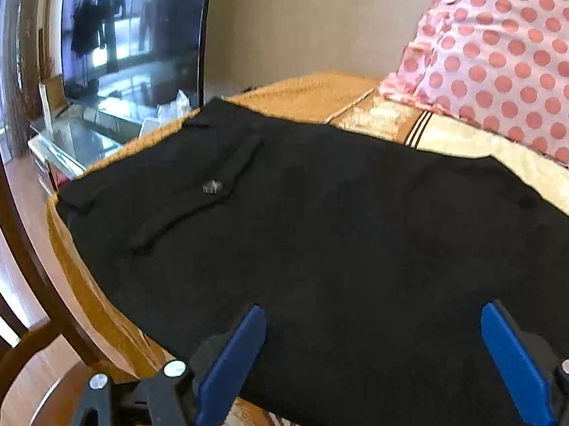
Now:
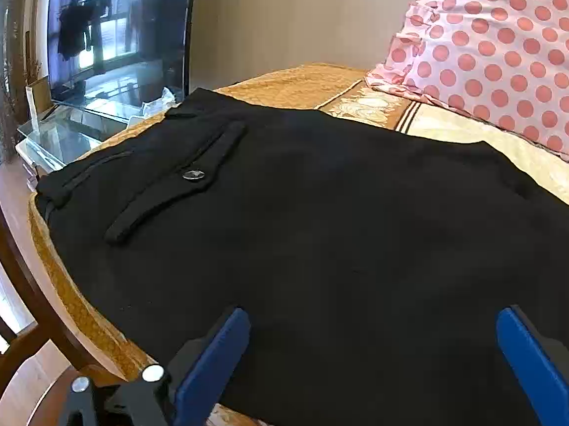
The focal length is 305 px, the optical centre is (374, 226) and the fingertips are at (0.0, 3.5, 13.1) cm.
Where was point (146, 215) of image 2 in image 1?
[168, 225]
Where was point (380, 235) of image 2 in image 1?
[387, 248]
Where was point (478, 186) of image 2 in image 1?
[482, 200]
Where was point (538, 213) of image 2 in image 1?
[539, 226]
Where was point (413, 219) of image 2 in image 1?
[419, 233]
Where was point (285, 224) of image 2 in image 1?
[299, 236]
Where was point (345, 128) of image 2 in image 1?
[356, 143]
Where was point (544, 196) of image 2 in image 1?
[546, 209]
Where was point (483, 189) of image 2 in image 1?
[488, 204]
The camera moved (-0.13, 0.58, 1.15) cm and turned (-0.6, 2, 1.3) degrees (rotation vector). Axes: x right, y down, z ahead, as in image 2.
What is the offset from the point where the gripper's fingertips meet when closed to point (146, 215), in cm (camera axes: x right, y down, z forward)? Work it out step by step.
Match in image 1: (168, 225)
Lens distortion: too large to triangulate
Estimated depth: about 11.9 cm
Right of the camera: about -11.2 cm
Down from the camera: about -0.6 cm
Offset = (right, down, depth) - fingertips = (-11.2, -0.6, 11.9) - (0.0, 3.5, 13.1) = (-11.2, -4.1, -1.2) cm
Between the fingers? no
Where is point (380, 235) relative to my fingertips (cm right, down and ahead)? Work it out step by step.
Match in image 1: (387, 248)
Lens distortion: too large to triangulate
Estimated depth: about 16.9 cm
Right of the camera = (x - centre x) * depth / focal length = (380 - 374) * 16.9 / 305 = 0.3 cm
Down from the camera = (y - centre y) * depth / focal length = (235 - 226) * 16.9 / 305 = 0.5 cm
Offset = (right, down, depth) - fingertips = (0.3, 0.5, 16.9) - (0.0, 3.5, 13.1) = (0.3, -3.0, 3.8) cm
Between the fingers? no
